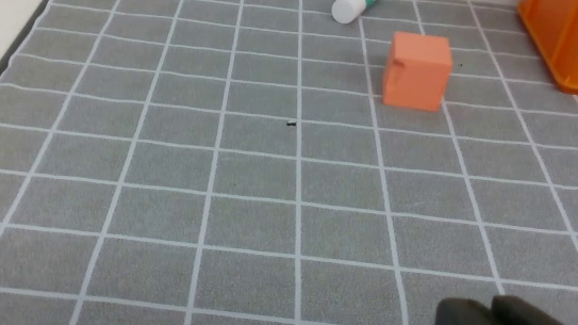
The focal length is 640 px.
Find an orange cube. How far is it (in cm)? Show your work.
Pixel: (418, 69)
Endpoints: (412, 108), (423, 35)
Size in pixels = √((423 − 412)² + (108 − 35)²) = 74 px
Actual size ≈ 4.8 cm
Distance = focal length × actual size / size in pixels = 640 × 4.8 / 74 = 41.5 cm
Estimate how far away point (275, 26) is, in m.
0.502
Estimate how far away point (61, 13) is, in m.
0.492
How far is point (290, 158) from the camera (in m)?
0.379
